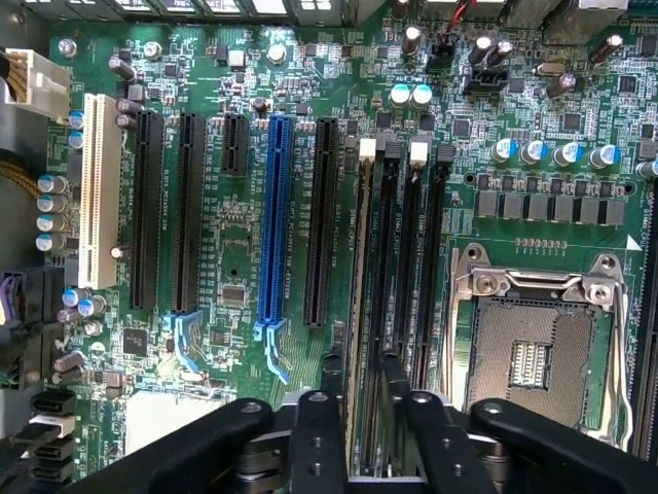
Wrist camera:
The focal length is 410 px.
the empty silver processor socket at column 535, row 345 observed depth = 6.9 inches
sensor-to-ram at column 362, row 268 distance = 7.0 inches
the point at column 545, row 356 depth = 6.9 inches
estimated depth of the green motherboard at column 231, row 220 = 7.4 inches
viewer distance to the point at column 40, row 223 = 7.3 inches
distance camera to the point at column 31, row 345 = 7.0 inches
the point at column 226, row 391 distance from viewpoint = 7.5 inches
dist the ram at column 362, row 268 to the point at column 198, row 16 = 5.3 inches
